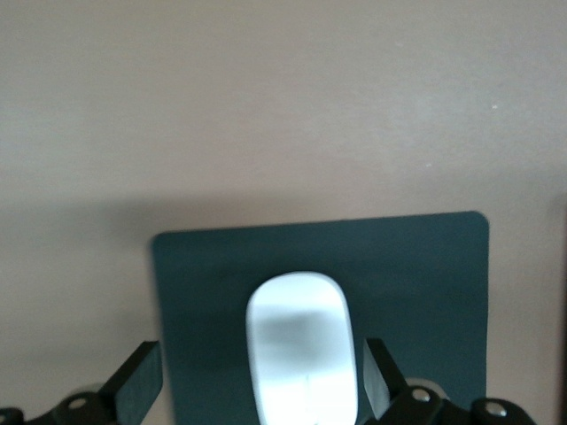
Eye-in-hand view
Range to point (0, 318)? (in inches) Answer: 8.3
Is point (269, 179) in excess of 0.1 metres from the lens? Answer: yes
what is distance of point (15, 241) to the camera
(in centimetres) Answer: 20.3
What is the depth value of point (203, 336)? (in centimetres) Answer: 21.6
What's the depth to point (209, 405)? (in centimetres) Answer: 22.3
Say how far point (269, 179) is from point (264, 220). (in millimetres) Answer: 24
